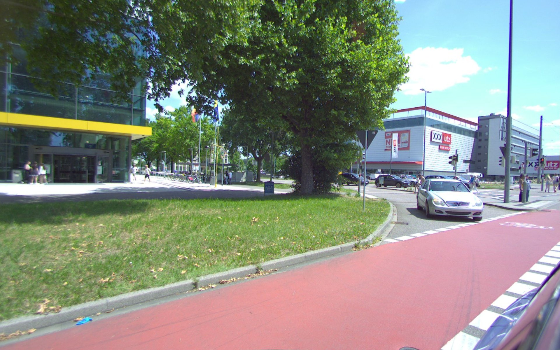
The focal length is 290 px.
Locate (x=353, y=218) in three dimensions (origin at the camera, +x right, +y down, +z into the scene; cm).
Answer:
(228, 132, 851)

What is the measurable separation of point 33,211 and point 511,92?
22.4 m

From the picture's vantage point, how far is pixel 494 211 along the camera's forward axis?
1234 cm

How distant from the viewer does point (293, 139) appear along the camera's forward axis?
19.1 meters

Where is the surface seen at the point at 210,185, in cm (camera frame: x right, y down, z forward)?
(-665, 136, 2932)

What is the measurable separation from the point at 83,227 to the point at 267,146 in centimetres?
3232

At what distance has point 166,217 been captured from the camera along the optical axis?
7.17m

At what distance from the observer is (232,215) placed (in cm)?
749

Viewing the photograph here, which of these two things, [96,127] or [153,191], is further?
[96,127]

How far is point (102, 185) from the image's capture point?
2292cm

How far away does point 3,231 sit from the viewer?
551cm

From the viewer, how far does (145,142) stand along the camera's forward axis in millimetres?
66172

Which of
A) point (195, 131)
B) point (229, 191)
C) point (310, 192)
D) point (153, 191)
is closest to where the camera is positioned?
point (310, 192)

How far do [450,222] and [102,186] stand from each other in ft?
75.4

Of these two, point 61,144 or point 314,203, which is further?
point 61,144

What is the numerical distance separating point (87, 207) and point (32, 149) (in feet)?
69.2

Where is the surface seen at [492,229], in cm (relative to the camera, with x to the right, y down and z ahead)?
(604, 156, 809)

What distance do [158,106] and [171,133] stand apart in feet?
145

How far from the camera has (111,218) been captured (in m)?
7.07

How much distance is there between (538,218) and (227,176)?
27.9 m

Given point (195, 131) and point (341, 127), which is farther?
point (195, 131)

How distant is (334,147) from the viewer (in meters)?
15.4

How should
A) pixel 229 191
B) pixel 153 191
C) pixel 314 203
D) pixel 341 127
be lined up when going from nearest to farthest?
pixel 314 203
pixel 341 127
pixel 153 191
pixel 229 191
